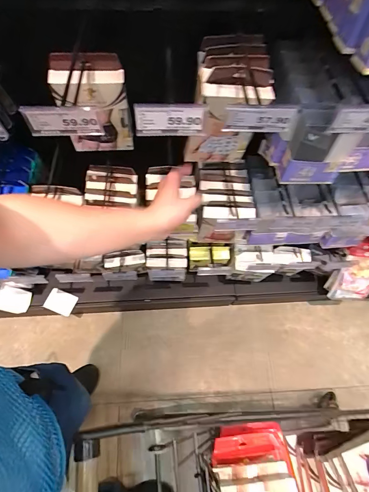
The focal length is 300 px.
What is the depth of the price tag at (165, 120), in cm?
42.8
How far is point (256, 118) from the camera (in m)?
0.44
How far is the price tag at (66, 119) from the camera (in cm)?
42.0
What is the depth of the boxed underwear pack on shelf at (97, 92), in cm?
61.9
